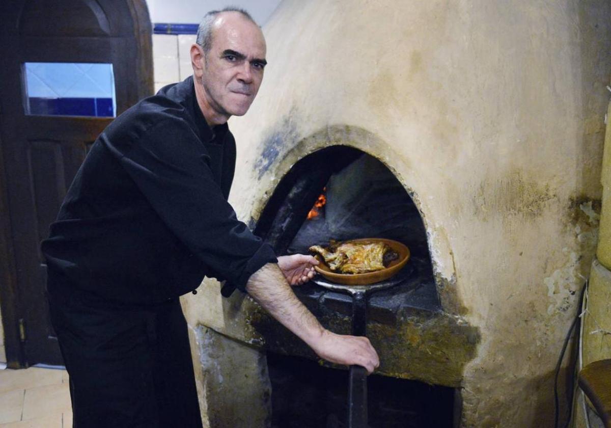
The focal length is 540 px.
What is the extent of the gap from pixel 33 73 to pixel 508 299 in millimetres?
3041

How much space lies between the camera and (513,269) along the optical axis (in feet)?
6.75

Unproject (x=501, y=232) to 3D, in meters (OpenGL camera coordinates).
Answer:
(0.74, -0.07, -2.04)

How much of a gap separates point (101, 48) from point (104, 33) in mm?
85

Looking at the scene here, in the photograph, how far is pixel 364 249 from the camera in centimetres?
237

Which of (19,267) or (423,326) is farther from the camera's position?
(19,267)

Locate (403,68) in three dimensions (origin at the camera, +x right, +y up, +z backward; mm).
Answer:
(382, 569, -2115)

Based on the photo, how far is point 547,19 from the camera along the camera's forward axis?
2084mm

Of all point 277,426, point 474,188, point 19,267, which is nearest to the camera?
point 474,188

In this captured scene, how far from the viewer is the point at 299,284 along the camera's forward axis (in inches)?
92.7

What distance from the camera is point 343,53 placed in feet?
7.40

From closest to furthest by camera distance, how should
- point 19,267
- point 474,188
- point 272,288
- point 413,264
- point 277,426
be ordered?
point 272,288, point 474,188, point 413,264, point 277,426, point 19,267

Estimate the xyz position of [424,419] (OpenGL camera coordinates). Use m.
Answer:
(0.61, -1.06, -2.80)

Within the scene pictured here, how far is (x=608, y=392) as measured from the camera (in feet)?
4.77

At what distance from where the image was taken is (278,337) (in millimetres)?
2396

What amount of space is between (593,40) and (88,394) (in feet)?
7.45

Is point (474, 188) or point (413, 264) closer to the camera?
point (474, 188)

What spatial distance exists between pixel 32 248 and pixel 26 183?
44cm

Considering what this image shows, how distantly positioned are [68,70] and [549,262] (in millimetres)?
2919

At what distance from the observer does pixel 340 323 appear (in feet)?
7.32

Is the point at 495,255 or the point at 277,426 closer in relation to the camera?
the point at 495,255

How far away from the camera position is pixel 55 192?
3.51 meters

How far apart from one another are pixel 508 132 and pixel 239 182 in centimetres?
120
